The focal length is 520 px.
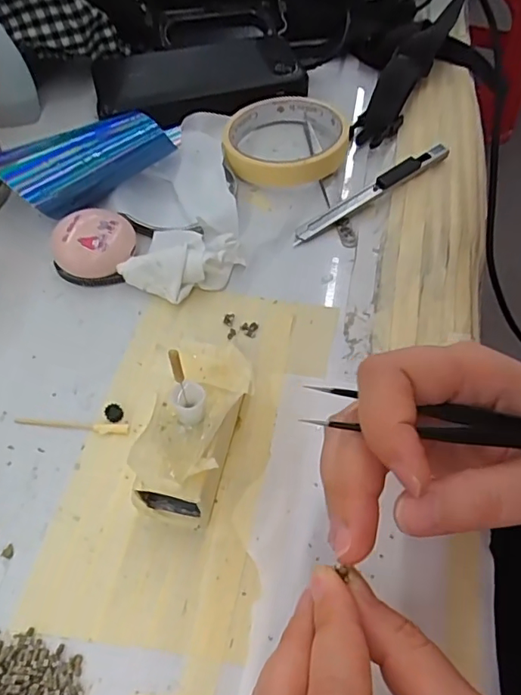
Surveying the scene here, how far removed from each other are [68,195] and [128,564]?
0.225 meters

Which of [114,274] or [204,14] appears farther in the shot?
[204,14]

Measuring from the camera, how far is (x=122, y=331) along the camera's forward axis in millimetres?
305

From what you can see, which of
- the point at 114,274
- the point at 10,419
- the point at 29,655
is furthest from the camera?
the point at 114,274

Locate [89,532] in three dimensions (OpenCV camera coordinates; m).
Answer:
(-0.079, 0.085, 0.237)

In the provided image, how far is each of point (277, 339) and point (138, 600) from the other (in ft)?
0.501

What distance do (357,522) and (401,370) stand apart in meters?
0.052

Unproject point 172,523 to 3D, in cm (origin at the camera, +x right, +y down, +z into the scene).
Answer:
(-4.1, 8.2, 23.8)

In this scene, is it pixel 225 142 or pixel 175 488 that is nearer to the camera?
pixel 175 488

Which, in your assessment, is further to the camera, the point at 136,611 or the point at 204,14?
the point at 204,14

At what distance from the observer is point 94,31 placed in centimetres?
42.2

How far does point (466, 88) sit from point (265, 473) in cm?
38.4

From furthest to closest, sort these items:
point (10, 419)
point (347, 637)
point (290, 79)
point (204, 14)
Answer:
1. point (204, 14)
2. point (290, 79)
3. point (10, 419)
4. point (347, 637)

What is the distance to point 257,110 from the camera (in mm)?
411

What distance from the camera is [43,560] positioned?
230 mm

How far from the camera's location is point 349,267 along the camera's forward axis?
1.097 feet

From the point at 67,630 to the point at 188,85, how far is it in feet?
1.213

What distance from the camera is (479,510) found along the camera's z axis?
16.2 centimetres

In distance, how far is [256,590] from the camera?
221mm

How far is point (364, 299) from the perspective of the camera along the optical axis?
318mm

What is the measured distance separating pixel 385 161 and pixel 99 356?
0.256 metres

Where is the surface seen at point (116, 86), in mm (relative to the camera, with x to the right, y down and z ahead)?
(-105, -190, 408)

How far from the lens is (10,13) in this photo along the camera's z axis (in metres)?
0.395
